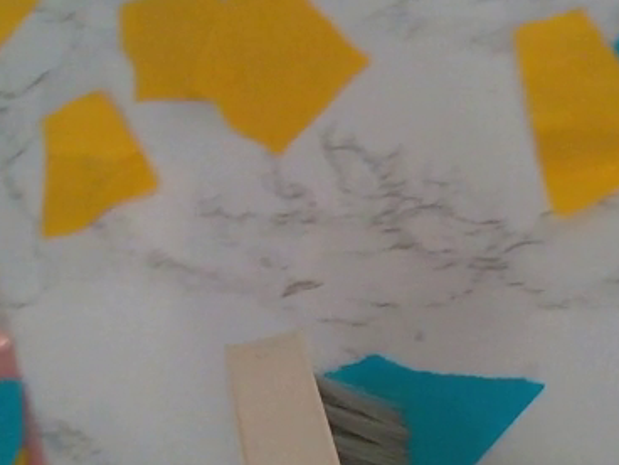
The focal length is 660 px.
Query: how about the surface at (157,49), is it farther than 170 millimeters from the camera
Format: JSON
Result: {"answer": true}
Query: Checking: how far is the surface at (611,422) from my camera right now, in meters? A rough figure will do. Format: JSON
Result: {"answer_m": 0.22}
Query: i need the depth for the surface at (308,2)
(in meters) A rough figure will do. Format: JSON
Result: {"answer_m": 0.28}
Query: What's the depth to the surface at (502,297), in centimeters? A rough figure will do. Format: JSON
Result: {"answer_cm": 24}
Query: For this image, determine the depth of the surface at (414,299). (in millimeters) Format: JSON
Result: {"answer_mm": 243}
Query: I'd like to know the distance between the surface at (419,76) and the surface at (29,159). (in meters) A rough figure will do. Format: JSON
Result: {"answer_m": 0.17}
